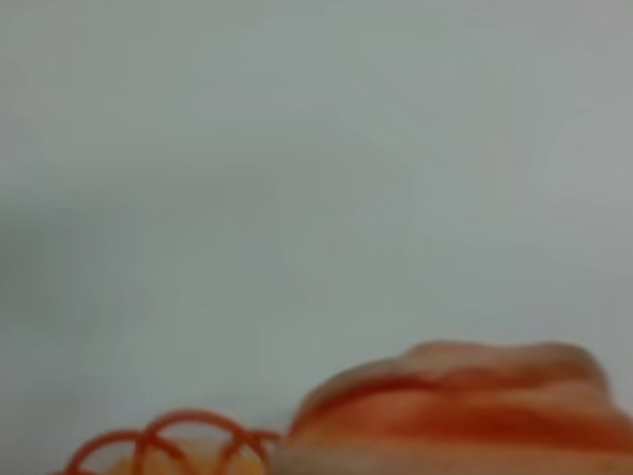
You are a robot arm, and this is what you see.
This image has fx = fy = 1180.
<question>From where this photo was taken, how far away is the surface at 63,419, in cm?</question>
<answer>about 40.8 cm</answer>
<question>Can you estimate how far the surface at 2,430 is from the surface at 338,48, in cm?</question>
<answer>about 25.3 cm</answer>
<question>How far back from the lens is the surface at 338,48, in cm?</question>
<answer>about 56.4 cm</answer>
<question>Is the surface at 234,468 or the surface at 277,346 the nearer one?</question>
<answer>the surface at 234,468</answer>
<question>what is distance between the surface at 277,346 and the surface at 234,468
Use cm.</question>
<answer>about 6.8 cm</answer>
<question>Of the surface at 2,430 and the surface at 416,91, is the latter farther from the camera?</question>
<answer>yes</answer>
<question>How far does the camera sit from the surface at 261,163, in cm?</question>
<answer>about 50.6 cm</answer>
